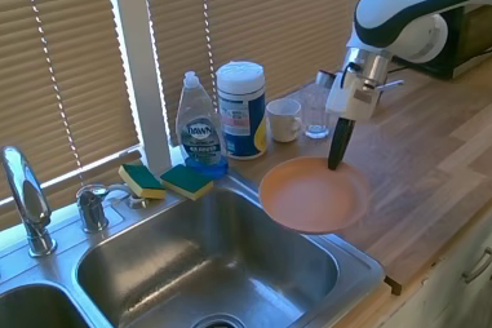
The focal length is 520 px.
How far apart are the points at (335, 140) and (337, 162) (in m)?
0.042
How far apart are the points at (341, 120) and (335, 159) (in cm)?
7.5
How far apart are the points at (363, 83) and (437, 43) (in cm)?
14.6
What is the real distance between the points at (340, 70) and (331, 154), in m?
0.158
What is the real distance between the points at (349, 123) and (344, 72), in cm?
11.7
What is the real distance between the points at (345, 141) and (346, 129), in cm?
2.5
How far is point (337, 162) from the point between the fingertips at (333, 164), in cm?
1.5
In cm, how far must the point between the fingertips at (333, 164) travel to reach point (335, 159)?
1.5
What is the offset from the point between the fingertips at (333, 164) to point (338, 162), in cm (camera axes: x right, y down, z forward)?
0.8, -0.6, -1.3
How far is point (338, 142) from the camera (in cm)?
96.3
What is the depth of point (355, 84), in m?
0.896
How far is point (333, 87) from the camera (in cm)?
88.7
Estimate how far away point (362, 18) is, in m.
0.815
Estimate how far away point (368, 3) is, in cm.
81.1
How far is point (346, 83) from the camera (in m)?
0.880
